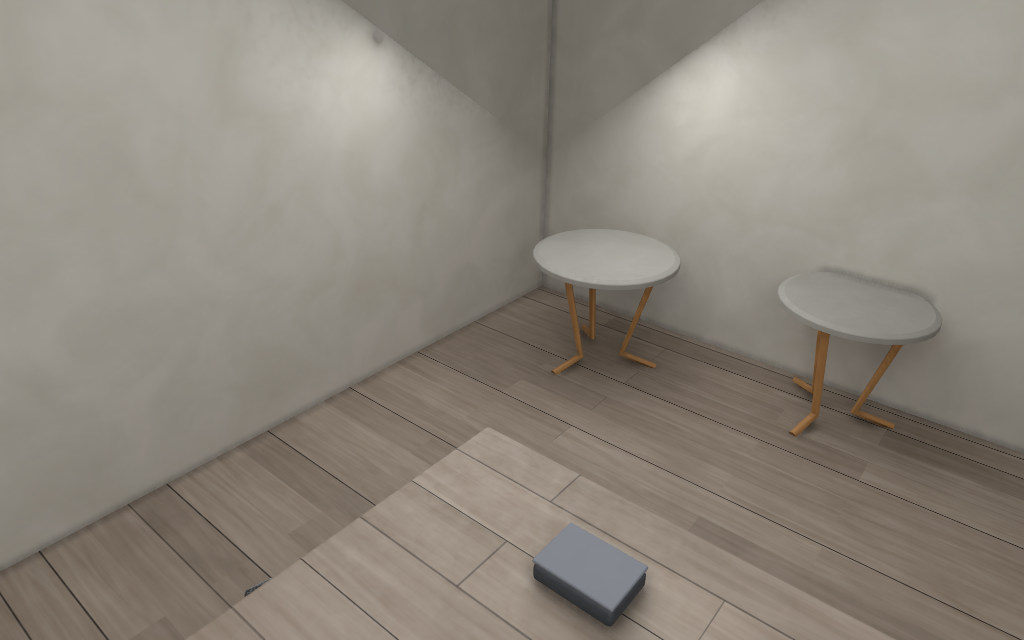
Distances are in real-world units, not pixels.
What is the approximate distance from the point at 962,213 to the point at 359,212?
2.516 metres

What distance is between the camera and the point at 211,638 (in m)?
1.184

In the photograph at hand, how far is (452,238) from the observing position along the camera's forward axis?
3536mm

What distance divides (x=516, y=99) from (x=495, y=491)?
259.2 cm

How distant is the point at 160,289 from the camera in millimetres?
2404

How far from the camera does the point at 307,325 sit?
2967 millimetres

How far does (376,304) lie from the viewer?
3255 millimetres

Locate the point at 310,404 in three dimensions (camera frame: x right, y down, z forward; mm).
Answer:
(-931, 391, 3123)

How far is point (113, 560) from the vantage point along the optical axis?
2.321 meters

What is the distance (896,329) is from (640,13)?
6.170ft

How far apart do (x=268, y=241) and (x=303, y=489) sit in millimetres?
988

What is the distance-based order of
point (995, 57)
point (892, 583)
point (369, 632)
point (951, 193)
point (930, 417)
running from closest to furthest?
point (369, 632), point (892, 583), point (995, 57), point (951, 193), point (930, 417)

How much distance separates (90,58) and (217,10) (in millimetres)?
445

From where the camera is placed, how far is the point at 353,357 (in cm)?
324.4

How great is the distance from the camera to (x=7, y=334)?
6.802 ft

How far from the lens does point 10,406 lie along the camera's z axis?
214.2 centimetres

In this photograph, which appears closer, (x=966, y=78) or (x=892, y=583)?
(x=892, y=583)

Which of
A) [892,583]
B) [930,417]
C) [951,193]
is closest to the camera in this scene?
[892,583]

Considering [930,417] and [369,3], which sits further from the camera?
[930,417]

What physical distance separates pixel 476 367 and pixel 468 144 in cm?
113.1

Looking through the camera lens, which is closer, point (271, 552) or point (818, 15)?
point (271, 552)

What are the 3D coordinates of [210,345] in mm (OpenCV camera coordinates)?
(-1172, 99, 2627)

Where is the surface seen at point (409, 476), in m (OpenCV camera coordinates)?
(-0.413, 0.630, 2.721)
